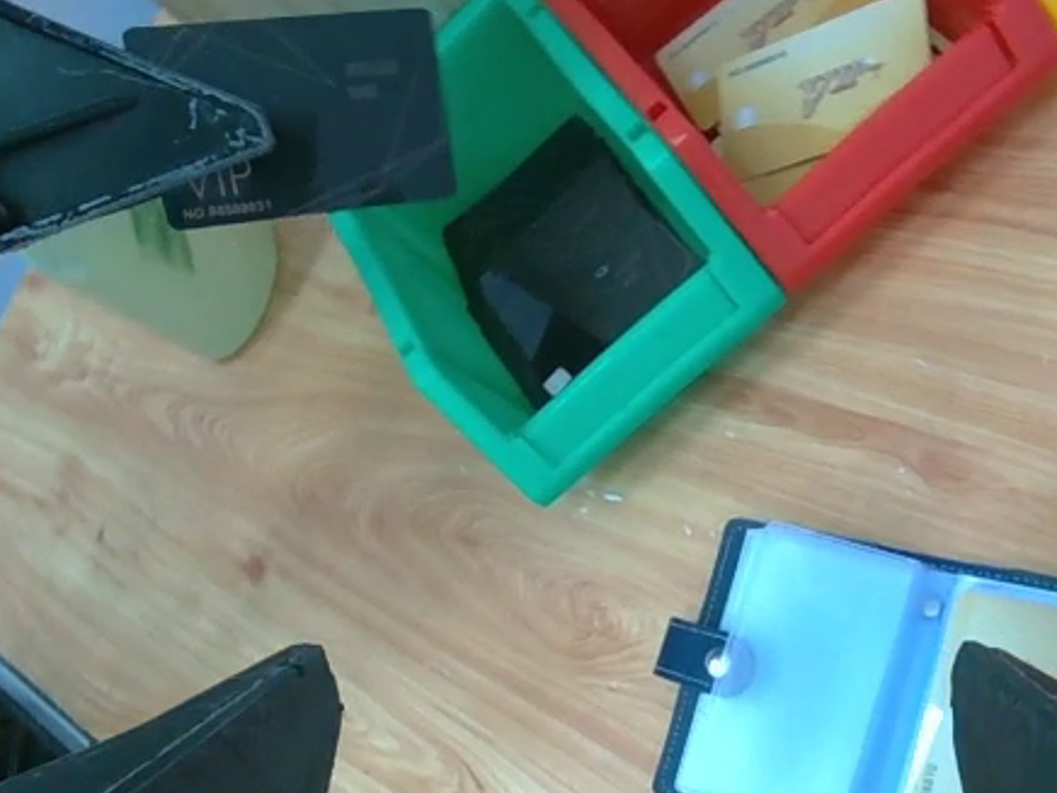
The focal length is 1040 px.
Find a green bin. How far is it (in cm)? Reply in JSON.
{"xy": [527, 81], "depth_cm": 45.0}
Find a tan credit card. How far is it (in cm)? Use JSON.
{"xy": [806, 88], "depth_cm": 40.3}
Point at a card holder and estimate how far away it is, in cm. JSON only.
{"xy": [806, 755], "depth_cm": 33.6}
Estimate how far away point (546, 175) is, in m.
0.468
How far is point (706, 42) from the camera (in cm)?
44.3
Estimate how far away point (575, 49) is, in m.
0.383
